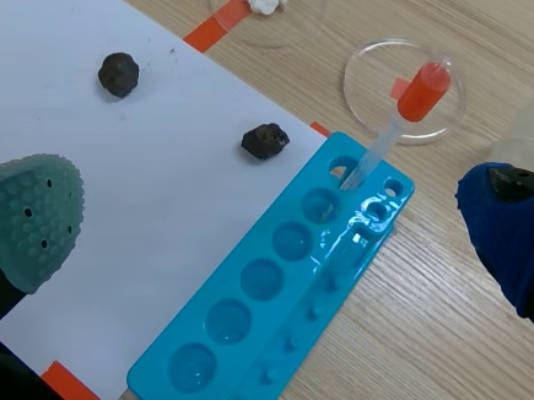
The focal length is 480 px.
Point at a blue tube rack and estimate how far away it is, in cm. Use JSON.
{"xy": [271, 304], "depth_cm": 20.8}
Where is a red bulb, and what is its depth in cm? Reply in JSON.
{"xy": [424, 96], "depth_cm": 17.4}
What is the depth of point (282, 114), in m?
0.341
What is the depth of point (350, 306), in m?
0.286
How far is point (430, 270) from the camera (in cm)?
30.3
